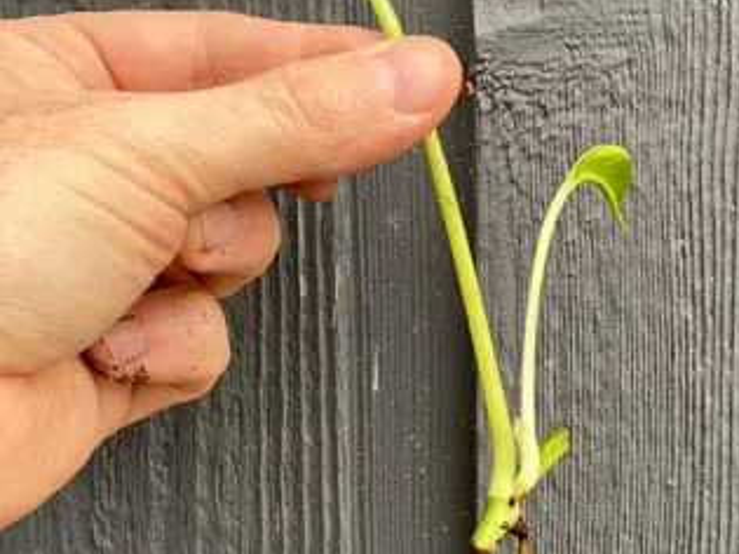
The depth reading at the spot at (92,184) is 32.1 centimeters.
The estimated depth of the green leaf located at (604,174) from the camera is 34.9 centimeters.
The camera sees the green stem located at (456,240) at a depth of 34.9 centimeters.
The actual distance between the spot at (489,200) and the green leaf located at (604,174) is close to 3.5 centimeters.
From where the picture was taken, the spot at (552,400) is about 37.8 centimeters away.
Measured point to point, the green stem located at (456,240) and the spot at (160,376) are 6.7 centimeters apart.
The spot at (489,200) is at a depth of 37.6 centimeters.
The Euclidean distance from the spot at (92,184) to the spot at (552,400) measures 10.9 centimeters.
